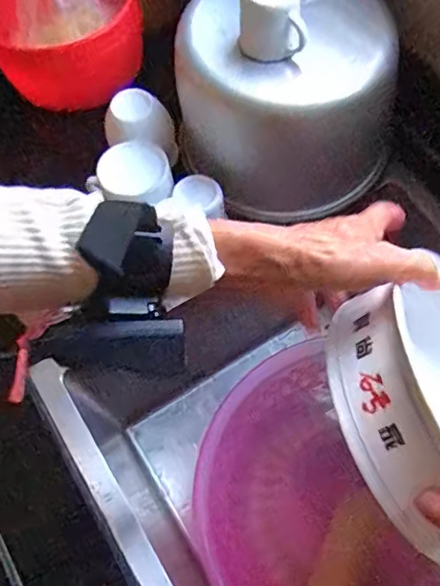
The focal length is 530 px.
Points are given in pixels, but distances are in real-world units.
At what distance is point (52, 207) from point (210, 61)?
284mm

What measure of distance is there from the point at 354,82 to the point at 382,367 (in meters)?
0.29

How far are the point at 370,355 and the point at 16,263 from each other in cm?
20.3

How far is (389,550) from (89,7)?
69.2cm

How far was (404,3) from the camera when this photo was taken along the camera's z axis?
50.0 cm

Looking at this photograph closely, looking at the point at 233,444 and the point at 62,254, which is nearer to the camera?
the point at 62,254

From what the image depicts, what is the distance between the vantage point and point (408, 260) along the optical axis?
311 mm

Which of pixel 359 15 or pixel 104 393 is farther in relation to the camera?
pixel 104 393

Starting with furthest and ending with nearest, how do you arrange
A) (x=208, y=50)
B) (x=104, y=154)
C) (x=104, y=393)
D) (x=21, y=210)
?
(x=104, y=393)
(x=104, y=154)
(x=208, y=50)
(x=21, y=210)

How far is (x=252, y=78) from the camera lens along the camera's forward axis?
1.595ft

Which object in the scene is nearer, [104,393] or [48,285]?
[48,285]

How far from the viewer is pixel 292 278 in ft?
1.00

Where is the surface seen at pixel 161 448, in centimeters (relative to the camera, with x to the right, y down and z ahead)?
(-7.3, 19.7, 67.1)

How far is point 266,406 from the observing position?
0.65 m

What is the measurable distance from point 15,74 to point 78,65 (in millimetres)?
73

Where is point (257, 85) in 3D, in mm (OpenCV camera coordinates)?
(34, -183, 482)

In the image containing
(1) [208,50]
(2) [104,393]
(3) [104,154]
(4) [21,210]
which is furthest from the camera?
(2) [104,393]

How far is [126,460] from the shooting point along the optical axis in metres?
0.66

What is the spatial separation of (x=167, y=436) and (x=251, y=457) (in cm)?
11.4

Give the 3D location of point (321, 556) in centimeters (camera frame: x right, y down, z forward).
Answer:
(11.5, 30.1, 58.3)

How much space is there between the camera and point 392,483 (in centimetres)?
30.5

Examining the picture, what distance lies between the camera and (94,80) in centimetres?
67.6

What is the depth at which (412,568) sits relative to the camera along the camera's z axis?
553 mm
